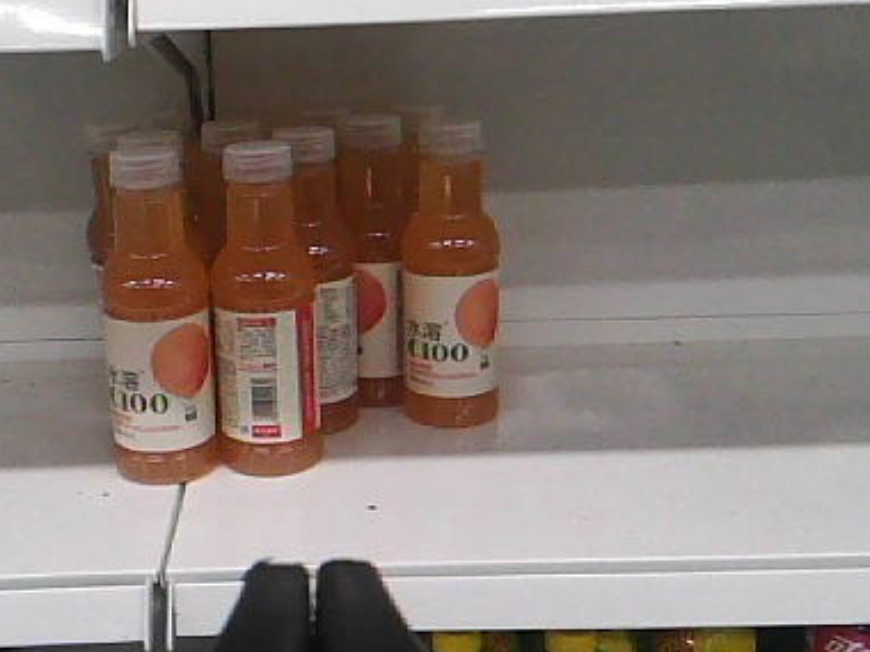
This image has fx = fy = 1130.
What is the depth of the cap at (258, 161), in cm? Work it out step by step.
Real size ≈ 3.8 cm
Edges: (225, 161), (291, 161)
Size in the image = 291 − 225 = 66 px
Depth = focal length × real size ÷ size in the image = 1130 × 3.8 ÷ 66 = 65.1 cm
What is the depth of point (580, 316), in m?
0.888
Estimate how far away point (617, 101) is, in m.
0.836
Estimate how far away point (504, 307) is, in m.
0.892
